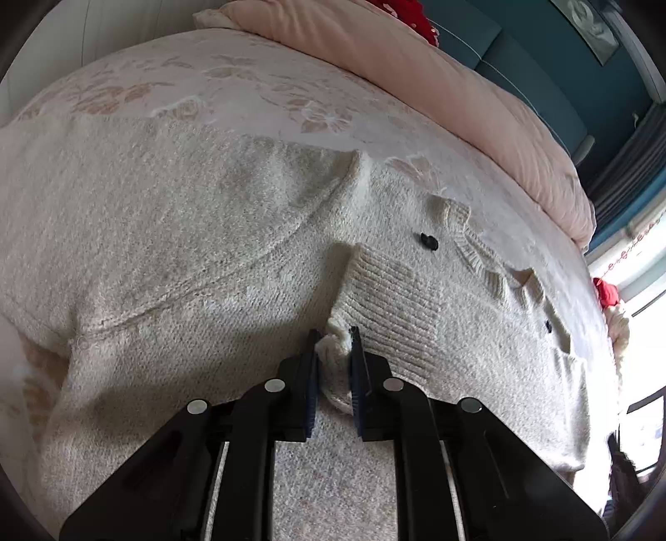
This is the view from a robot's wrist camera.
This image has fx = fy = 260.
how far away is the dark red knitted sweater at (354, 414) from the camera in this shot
This photo doesn't show any dark red knitted sweater.
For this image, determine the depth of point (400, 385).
Point (400, 385) is at a depth of 7.9 cm.
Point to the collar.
(478, 249)
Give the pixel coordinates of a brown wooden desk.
No brown wooden desk in view, so I can't say.
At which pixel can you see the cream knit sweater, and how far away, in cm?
(200, 232), 12.5 cm
